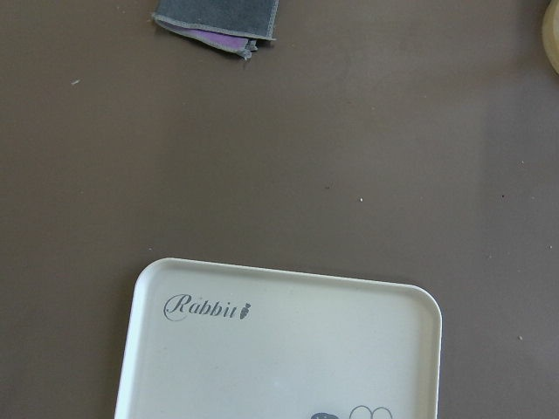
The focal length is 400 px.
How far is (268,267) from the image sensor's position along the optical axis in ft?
1.37

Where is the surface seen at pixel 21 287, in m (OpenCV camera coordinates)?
(-0.268, 0.082, 0.416)

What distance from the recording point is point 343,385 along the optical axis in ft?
1.30

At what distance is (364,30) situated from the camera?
0.45 meters

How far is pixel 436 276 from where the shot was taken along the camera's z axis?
16.28 inches

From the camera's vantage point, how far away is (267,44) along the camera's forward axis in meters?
0.45

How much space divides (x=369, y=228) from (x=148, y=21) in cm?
33.8

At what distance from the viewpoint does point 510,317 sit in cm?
40.6

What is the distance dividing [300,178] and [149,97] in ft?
0.62

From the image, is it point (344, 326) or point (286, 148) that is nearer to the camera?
point (344, 326)

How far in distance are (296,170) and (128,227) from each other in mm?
187

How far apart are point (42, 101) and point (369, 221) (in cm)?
38.1

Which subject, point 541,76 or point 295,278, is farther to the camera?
point 541,76

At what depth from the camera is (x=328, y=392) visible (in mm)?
396

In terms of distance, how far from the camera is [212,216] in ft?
1.40

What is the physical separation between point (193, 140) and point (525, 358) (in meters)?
0.41

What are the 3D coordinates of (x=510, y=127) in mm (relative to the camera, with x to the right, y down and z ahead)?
(248, -87, 436)

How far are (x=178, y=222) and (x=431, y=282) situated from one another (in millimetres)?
269

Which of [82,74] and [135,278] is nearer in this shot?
[135,278]

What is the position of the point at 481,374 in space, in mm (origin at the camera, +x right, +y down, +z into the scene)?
(199, 164, 399)

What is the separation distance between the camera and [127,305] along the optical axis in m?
0.41
